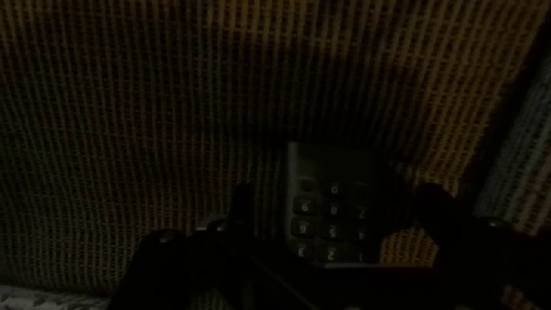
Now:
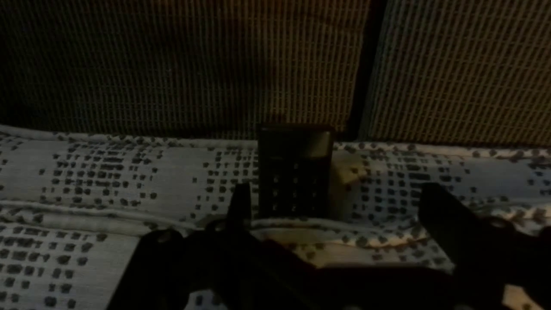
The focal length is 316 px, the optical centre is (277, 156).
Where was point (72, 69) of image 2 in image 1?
[35, 196]
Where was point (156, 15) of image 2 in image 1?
[157, 139]
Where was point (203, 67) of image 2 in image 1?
[218, 208]
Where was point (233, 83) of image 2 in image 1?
[259, 233]
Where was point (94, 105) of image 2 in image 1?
[59, 243]
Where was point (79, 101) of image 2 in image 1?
[40, 237]
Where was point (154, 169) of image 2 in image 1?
out of view
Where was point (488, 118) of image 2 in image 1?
out of view
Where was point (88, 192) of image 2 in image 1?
out of view
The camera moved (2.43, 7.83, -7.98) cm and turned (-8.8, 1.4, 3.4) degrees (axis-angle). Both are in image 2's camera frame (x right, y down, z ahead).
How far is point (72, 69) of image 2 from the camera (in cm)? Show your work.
Same point in image 1: (35, 196)
Lens distortion: small
Without the rotation = (35, 196) rotated by (8.8, -1.4, -3.4) degrees = (27, 162)
Disparity in y = 162 − 69 = 93 px
Pixels from centre = 162 − 156 = 6 px
Depth = (focal length × move down − pixels from centre × move ahead) / disparity = (316 × 7.83 − 6 × (-7.98)) / 93 = (2474.28 − (-47.88)) / 93 = 2522.16 / 93 = 27.1 cm
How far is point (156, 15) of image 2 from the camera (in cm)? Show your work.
Same point in image 1: (157, 139)
Lens distortion: small
Without the rotation = (157, 139) rotated by (8.8, -1.4, -3.4) degrees = (143, 97)
Disparity in y = 97 − 15 = 82 px
Pixels from centre = 97 − 156 = -59 px
Depth = (focal length × move down − pixels from centre × move ahead) / disparity = (316 × 7.83 − (-59) × (-7.98)) / 82 = (2474.28 − 470.82) / 82 = 2003.46 / 82 = 24.4 cm
